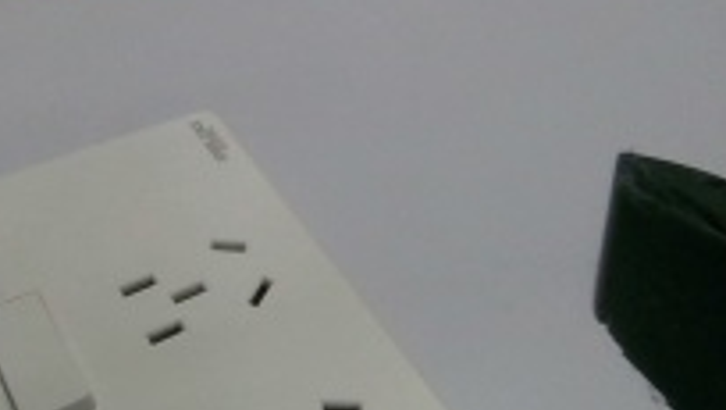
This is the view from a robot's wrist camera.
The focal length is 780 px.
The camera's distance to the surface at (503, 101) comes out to 10.8 in.
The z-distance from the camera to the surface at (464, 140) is 10.1 in.
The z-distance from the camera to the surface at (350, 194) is 9.1 in.
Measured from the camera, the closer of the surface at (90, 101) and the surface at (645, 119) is the surface at (90, 101).
